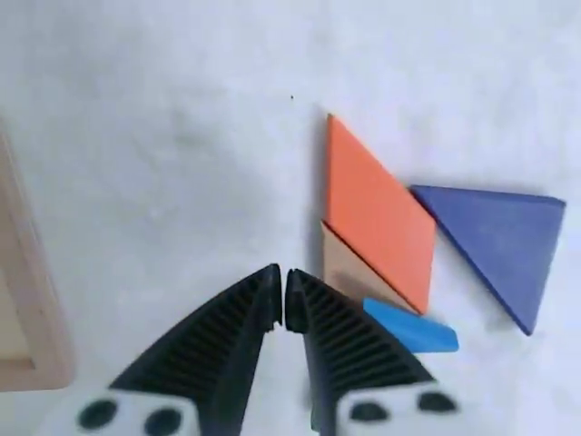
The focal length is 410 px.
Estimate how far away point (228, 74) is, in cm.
12.5
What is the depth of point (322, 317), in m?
0.103
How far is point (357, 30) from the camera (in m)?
0.120
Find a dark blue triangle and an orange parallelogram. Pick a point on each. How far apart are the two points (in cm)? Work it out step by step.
Dark blue triangle: pixel (499, 237), depth ≈ 13.0 cm
Orange parallelogram: pixel (376, 219), depth ≈ 13.0 cm
Difference in the image plane ≈ 3.9 cm
Depth difference = 13.0 - 13.0 = 0.0 cm
Straight-line distance = √(difference in the image plane² + depth difference²) = √(3.9² + 0.0²) = 3.9 cm
